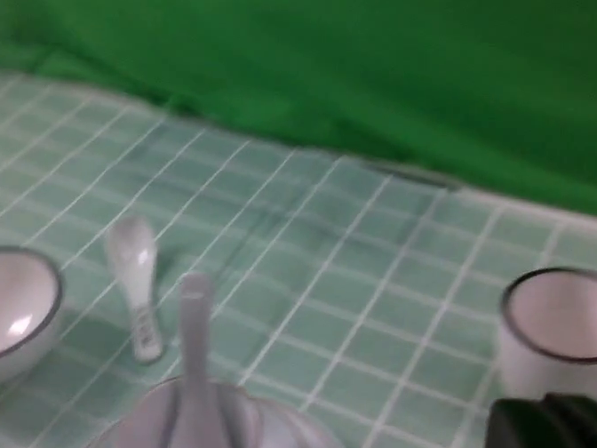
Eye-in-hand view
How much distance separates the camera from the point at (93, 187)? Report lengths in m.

0.695 meters

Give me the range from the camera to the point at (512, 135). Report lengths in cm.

64.7 centimeters

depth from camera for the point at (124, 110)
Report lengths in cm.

78.9 centimeters

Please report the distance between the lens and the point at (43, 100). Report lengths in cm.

81.1 centimeters

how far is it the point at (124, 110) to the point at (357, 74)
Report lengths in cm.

24.5 centimeters

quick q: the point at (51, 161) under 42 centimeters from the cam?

no

